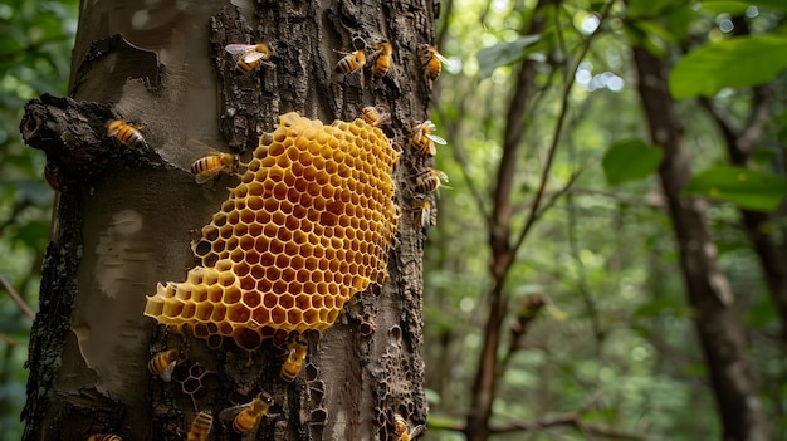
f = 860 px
**What's the distance from my viewpoint to the bee seen at (248,412)? Spell it out.**
two hundred fifty-one millimetres

**How far back from the lens is pixel (358,366)? Spell it out.**
two hundred seventy-seven millimetres

**How far is pixel (141,63) from me, looking through this camera? Spell it out.**
two hundred seventy-five millimetres

**How far does pixel (381,300) lie from the point of view of this shot? Spell it out.**
two hundred eighty-six millimetres

**Find the distance between pixel (223,261) and the camera. Spell it out.**
two hundred fifty-nine millimetres

**Estimate the real-world distance between the bee seen at (248,412) and pixel (358,366). Spell it out.**
forty-one millimetres

**Distance from pixel (141,63) to pixel (381,300)? Spell it out.**
one hundred nine millimetres

